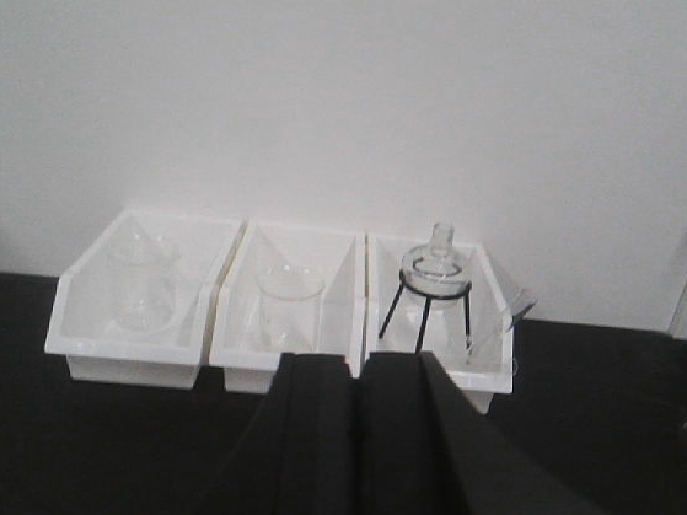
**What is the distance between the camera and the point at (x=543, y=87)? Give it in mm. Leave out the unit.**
710

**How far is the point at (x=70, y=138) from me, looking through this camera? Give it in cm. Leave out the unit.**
75.6

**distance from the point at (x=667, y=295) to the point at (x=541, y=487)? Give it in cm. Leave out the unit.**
87.3

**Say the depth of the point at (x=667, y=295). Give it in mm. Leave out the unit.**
839

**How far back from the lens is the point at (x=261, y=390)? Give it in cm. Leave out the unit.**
66.2

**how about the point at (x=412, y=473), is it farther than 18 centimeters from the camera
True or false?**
false

